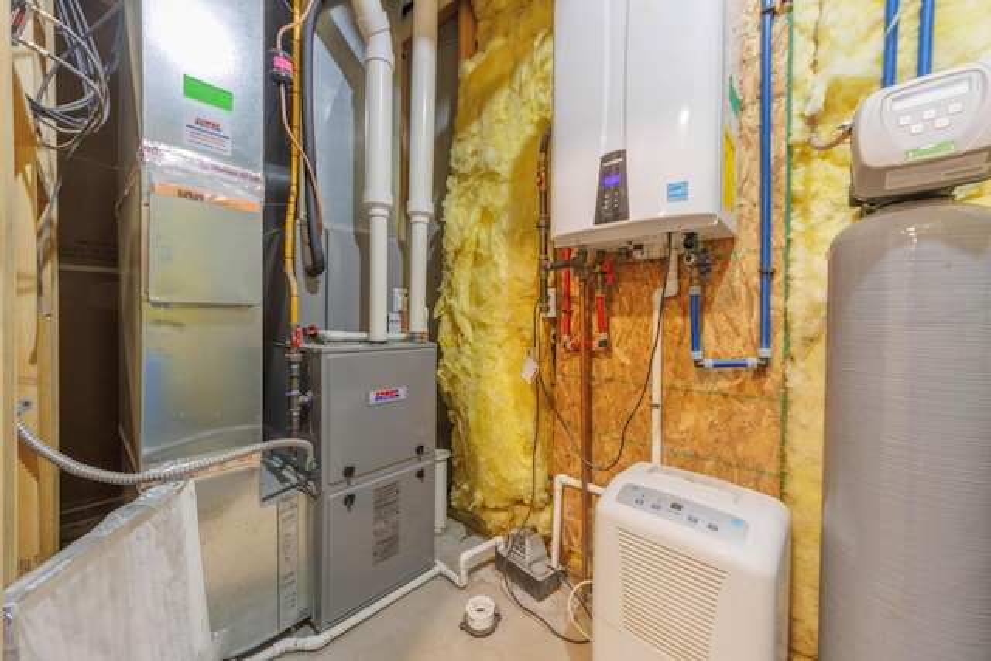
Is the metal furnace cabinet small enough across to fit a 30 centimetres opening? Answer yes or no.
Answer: no
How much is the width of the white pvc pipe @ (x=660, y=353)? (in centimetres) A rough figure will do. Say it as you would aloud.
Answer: three centimetres
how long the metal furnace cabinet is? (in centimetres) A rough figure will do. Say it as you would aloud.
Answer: eighty-nine centimetres
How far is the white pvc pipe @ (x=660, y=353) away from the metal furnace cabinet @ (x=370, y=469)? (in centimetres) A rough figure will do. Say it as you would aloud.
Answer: one hundred three centimetres
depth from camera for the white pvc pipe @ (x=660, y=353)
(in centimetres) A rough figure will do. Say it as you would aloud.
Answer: one hundred fifty-three centimetres
